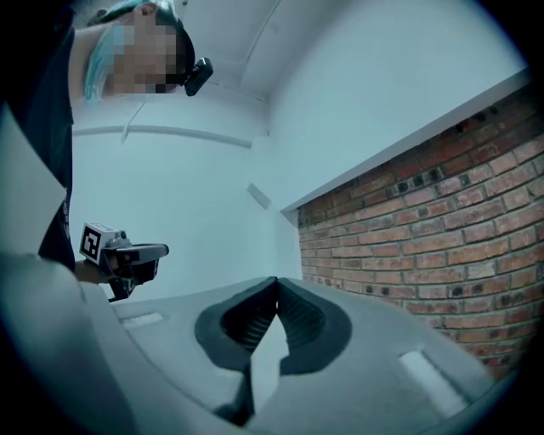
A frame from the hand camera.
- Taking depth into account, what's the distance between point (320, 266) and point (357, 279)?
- 26.2 cm.
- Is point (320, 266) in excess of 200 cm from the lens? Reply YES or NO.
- NO.
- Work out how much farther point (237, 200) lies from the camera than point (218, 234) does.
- 13.4 cm.
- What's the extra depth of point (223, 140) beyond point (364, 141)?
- 66.5 cm.
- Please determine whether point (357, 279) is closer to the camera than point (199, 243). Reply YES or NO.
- YES.
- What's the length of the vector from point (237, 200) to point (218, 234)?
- 31.2 cm.
